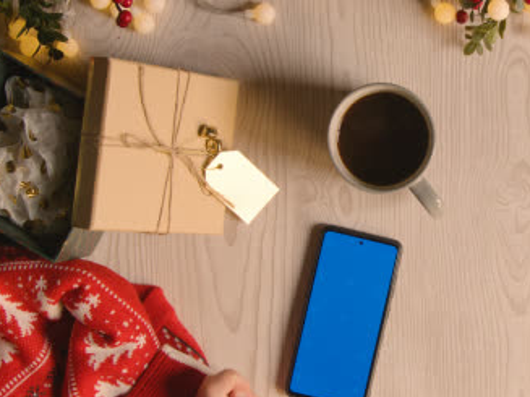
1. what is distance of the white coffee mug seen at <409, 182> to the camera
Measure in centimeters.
66.9 centimeters.
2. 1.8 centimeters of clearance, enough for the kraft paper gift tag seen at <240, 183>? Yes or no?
No.
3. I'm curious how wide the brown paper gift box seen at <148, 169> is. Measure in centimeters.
13.2 centimeters.
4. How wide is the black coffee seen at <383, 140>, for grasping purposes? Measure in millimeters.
77 millimeters.
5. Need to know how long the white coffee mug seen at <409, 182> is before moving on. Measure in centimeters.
12.5 centimeters.
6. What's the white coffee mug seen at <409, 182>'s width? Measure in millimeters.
87 millimeters.
